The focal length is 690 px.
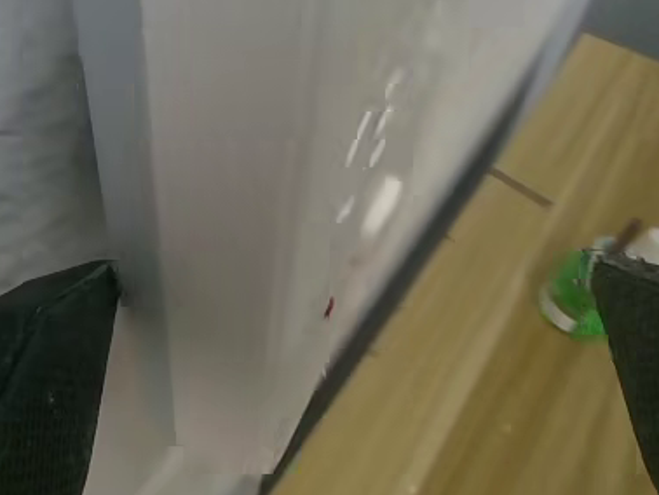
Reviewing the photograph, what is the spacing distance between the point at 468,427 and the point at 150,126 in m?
0.283

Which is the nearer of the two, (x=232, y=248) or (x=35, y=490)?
(x=35, y=490)

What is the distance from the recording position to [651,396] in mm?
88

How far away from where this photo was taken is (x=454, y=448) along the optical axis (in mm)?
326

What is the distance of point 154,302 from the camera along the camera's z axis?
102 mm

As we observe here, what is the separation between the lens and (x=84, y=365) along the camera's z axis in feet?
0.272

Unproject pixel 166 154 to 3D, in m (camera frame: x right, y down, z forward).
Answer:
(-0.021, -0.012, 0.087)

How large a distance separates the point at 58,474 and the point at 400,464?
26.2cm

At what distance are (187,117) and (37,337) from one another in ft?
0.105

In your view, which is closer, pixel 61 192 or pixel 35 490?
pixel 35 490

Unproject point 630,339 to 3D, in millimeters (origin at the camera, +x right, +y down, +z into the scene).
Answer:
(40, 12, 93)

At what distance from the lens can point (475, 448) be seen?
326mm

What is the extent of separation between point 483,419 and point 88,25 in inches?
11.84

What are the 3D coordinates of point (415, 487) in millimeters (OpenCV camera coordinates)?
(38, 107, 313)

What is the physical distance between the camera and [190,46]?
79 millimetres

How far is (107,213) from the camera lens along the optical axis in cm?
9.5

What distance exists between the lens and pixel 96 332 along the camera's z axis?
86mm

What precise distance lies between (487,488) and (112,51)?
28.8cm

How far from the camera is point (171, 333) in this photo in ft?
0.347

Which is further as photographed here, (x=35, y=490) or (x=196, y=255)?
(x=196, y=255)
